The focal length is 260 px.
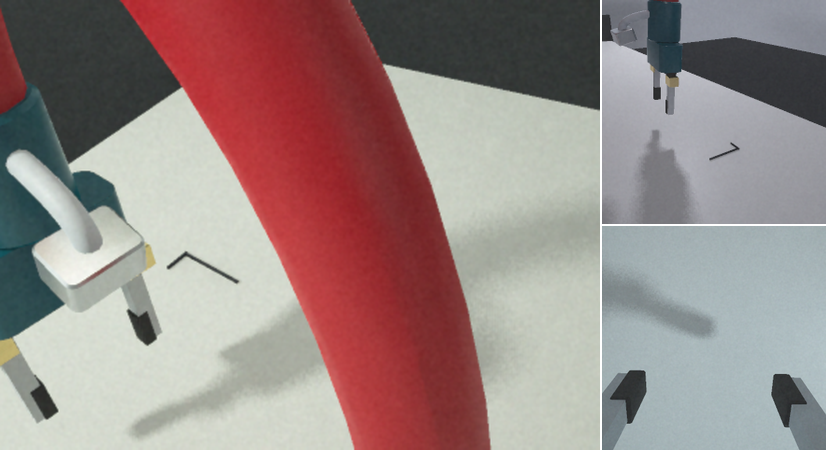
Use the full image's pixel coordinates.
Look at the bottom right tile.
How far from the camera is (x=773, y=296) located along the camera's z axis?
195mm

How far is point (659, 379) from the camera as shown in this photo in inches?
8.26

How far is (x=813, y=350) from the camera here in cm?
20.6

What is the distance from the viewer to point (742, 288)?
0.633 feet

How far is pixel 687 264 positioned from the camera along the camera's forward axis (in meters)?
0.188

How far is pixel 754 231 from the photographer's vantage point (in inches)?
7.22

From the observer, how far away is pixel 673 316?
197 mm

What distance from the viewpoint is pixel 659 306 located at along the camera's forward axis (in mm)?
195

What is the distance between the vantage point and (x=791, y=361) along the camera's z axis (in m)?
0.208

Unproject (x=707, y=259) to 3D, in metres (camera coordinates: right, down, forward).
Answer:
(-0.005, -0.057, 0.188)
